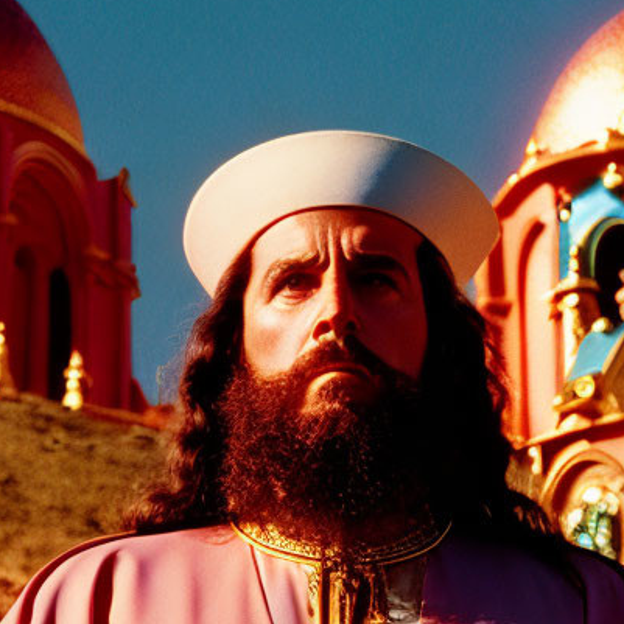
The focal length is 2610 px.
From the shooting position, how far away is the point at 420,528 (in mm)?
4511

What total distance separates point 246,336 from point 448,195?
46 centimetres

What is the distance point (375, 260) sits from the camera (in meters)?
4.58

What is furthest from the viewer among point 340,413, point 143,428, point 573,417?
point 143,428

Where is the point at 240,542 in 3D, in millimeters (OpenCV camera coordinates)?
(-123, 395, 4488)

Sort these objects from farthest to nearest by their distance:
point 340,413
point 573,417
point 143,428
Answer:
point 143,428
point 573,417
point 340,413

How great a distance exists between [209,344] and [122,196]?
22674mm

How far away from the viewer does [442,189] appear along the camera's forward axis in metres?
4.72

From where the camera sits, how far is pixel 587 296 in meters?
22.4

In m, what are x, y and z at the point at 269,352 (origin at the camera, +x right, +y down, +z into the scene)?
(-0.07, 0.07, 4.54)

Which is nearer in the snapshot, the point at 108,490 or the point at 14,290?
the point at 108,490

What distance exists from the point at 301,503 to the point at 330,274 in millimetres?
400

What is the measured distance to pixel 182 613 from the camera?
4.28m

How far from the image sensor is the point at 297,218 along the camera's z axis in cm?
464

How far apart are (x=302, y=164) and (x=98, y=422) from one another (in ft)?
62.2

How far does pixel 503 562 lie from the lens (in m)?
4.47

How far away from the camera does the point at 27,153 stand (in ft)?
85.3

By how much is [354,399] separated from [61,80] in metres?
22.8

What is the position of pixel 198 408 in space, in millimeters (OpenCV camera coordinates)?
(-208, 177, 4787)

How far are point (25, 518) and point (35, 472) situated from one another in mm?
1462

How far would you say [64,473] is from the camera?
69.8 ft

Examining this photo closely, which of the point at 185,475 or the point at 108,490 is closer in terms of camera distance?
the point at 185,475

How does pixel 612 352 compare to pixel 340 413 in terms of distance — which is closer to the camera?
pixel 340 413
